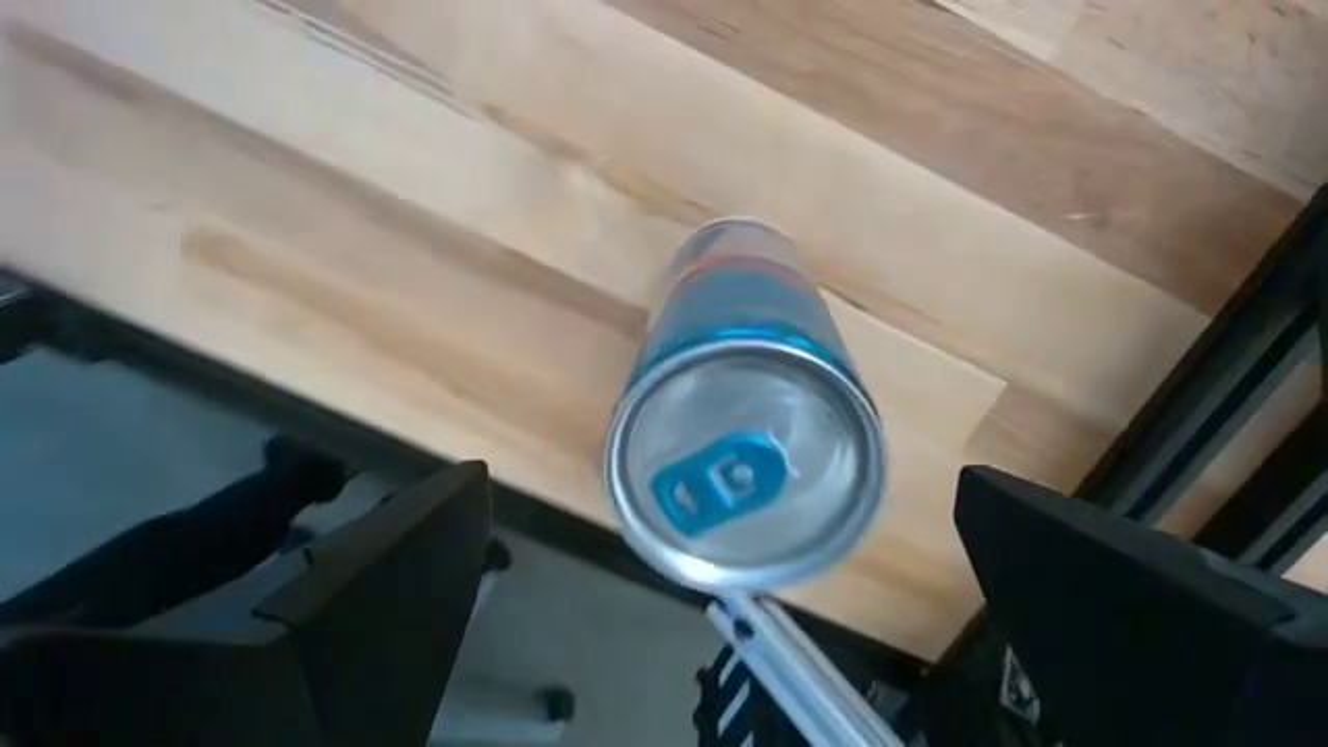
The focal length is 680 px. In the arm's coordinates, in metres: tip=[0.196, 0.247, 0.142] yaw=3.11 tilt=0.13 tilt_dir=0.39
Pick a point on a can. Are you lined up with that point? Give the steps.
Can: at (743, 453)
Going straight down, the gripper lands at: (745, 450)
Error right in the picture ≈ 0.000 m
Error up in the picture ≈ -0.001 m
Picture right, in the arm's axes = (cos(yaw), sin(yaw)) = (cos(3.11), sin(3.11)) = (-1.000, 0.032)
Picture up, in the arm's axes = (-sin(yaw), cos(yaw)) = (-0.032, -1.000)
Move = error right * picture right + error up * picture up = 0.000 * (-1.000, 0.032) + (-0.001) * (-0.032, -1.000) = (0.000, 0.001) m
Goal = tip + move = (0.196, 0.247) + (0.000, 0.001) = (0.196, 0.248) m
Distance to move = sqrt(0.000^2 + 0.001^2) = 0.001 m
Lined up (within 0.02 m)? 0.001 < 0.02, so yes
